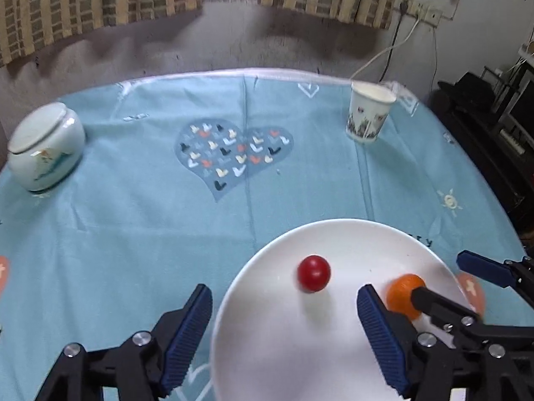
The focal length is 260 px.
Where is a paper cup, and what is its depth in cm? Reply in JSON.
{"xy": [371, 102], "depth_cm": 33.4}
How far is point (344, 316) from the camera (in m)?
0.224
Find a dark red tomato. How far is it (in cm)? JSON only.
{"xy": [315, 269], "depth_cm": 21.4}
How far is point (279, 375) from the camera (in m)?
0.186
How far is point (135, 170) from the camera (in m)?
0.294
